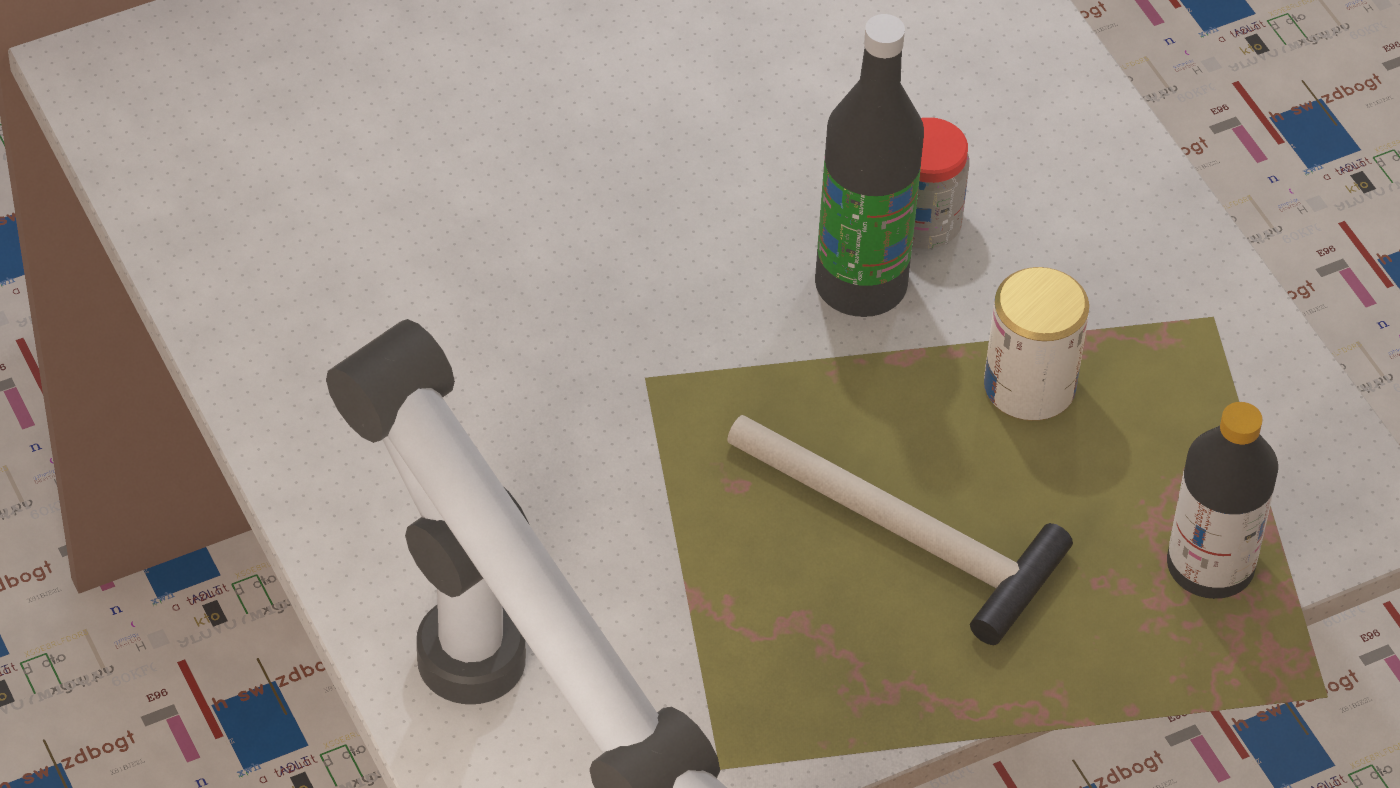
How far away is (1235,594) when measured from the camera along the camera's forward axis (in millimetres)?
3228

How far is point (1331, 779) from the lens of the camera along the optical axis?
4.071m

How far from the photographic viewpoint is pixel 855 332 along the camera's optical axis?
11.081 feet

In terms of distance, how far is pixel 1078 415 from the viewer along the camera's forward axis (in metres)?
3.331

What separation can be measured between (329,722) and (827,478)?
3.201 ft

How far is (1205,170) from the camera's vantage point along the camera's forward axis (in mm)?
4550

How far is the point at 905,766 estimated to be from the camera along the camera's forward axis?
3.123m

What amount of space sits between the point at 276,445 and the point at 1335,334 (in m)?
1.510

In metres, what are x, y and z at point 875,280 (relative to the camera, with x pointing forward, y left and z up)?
(3.352, -0.141, 0.091)

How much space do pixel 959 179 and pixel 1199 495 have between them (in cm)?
38.2

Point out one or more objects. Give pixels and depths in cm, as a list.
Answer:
- can [1036, 343]: 324.5 cm
- bottle [1223, 506]: 313.2 cm

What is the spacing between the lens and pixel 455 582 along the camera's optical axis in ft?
9.896

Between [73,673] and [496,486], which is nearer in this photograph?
[496,486]

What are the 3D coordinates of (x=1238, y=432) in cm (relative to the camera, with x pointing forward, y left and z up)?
(309.3, -39.8, -2.8)

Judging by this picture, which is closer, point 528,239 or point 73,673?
point 528,239

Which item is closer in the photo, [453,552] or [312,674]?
[453,552]

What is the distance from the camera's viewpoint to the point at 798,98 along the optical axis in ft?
11.585

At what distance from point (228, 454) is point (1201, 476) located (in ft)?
2.496
